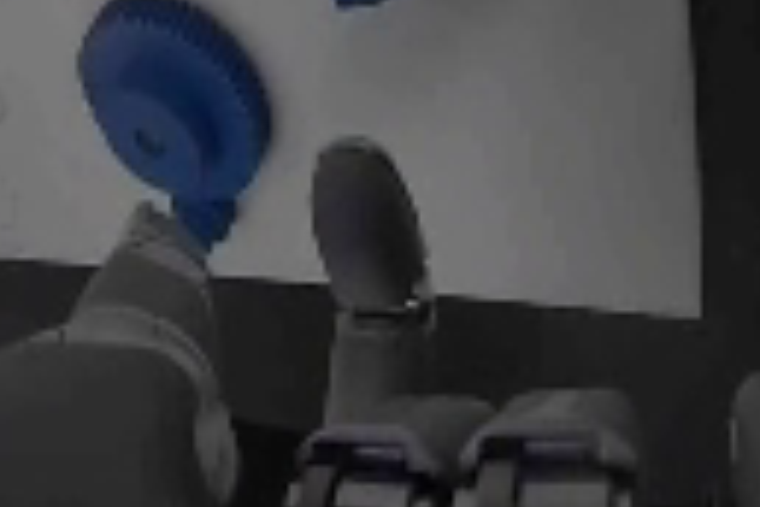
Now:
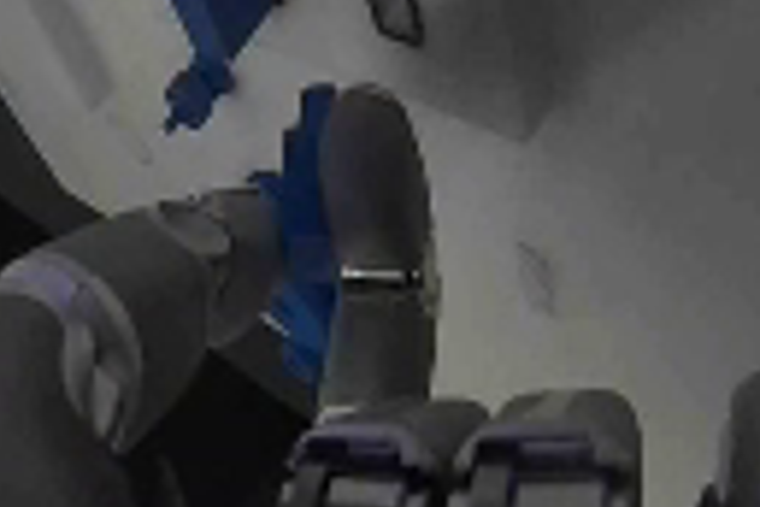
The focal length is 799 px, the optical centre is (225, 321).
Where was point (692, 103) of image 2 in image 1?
out of view
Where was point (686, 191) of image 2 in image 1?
out of view
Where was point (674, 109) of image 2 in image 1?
out of view
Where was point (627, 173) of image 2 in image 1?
out of view
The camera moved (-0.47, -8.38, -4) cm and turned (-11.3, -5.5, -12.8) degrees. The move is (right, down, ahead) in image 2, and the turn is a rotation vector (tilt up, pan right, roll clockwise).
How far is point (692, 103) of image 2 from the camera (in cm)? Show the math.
In image 1: out of view, so can't triangulate
Depth by eye ≈ 11.3 cm
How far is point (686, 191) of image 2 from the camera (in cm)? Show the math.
In image 1: out of view, so can't triangulate
Depth by eye ≈ 12.7 cm
